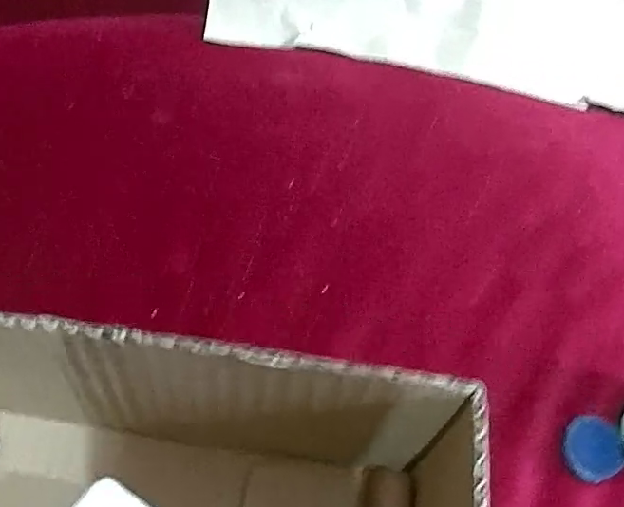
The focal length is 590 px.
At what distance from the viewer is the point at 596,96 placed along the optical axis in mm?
357

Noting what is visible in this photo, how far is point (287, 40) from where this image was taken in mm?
349

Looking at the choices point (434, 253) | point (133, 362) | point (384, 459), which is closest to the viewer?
point (133, 362)

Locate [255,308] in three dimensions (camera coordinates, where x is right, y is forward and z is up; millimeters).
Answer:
(-22, 229, -22)

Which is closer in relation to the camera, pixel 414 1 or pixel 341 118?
pixel 341 118

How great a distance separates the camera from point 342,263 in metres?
0.248

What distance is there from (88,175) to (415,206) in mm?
155

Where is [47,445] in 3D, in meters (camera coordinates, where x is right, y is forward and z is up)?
(-0.093, 0.183, -0.065)

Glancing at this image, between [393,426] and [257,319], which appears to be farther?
[257,319]

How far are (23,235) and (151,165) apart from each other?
70 mm

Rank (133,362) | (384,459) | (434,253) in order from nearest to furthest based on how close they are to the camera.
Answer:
(133,362) < (384,459) < (434,253)

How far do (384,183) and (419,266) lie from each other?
4.9cm

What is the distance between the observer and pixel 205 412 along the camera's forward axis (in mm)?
169

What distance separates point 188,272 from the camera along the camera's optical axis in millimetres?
237

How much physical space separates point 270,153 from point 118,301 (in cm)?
10.7

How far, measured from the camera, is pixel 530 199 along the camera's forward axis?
0.288m

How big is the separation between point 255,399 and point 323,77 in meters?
0.227

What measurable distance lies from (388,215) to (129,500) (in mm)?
171

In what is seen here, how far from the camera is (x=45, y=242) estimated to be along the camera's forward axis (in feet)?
0.790

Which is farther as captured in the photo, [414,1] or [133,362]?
[414,1]

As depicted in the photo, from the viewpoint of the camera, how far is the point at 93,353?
149 millimetres

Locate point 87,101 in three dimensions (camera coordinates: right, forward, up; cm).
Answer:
(-12.1, 30.6, 9.1)

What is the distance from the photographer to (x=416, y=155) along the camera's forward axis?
296 millimetres
